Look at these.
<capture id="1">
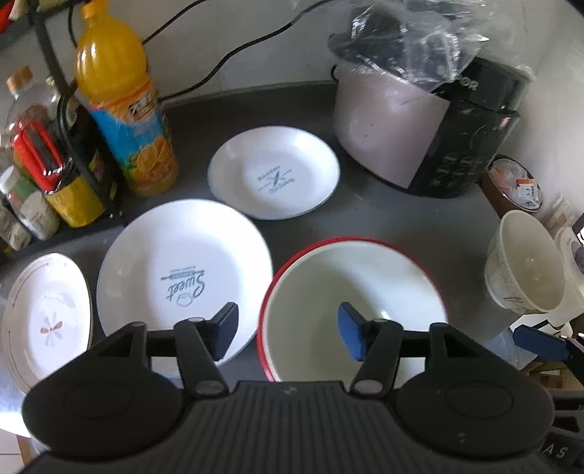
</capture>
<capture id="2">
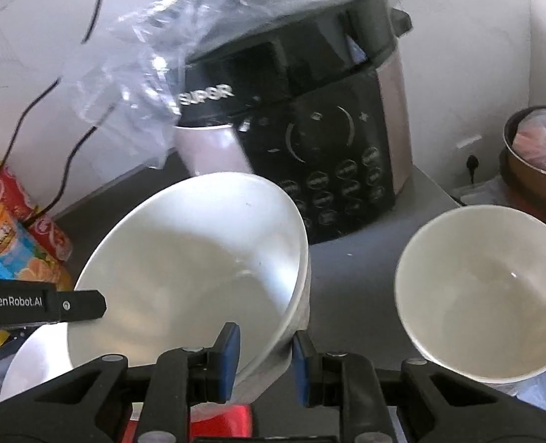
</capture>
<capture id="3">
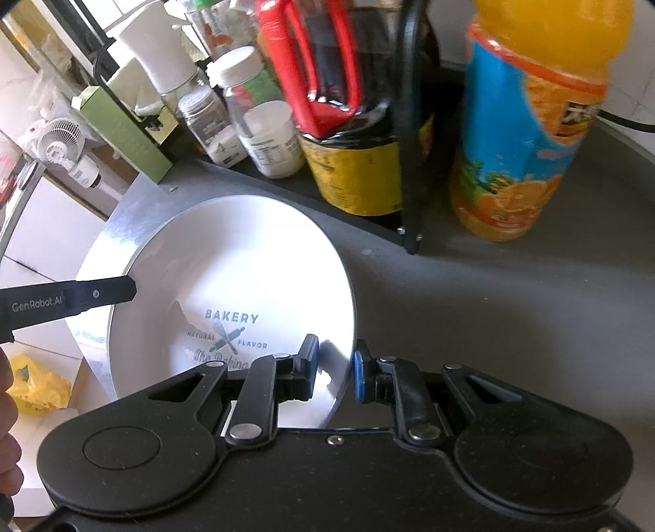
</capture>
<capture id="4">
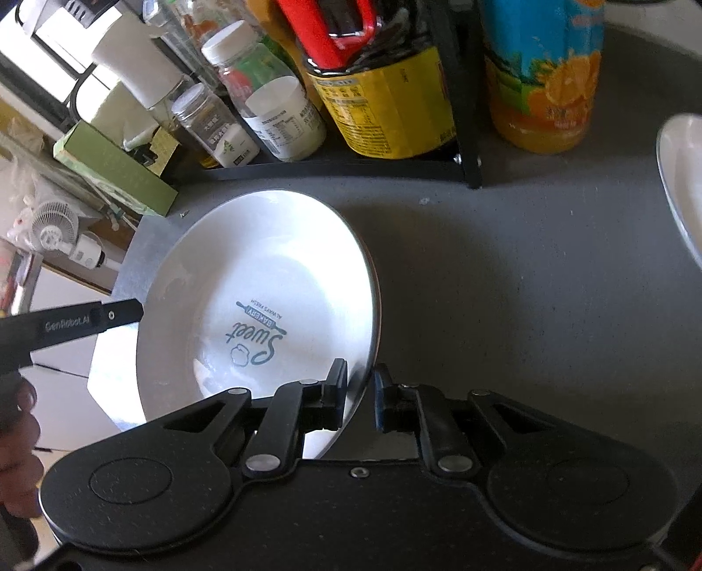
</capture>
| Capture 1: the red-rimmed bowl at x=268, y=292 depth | 0.209 m |
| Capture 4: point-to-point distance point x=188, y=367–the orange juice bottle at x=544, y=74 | 0.299 m |
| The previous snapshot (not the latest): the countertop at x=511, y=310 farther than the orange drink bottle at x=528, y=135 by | 0.091 m |
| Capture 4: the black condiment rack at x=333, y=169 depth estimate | 0.249 m |
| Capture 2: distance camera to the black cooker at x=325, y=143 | 0.283 m |
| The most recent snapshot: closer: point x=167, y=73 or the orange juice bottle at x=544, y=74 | the orange juice bottle at x=544, y=74 |
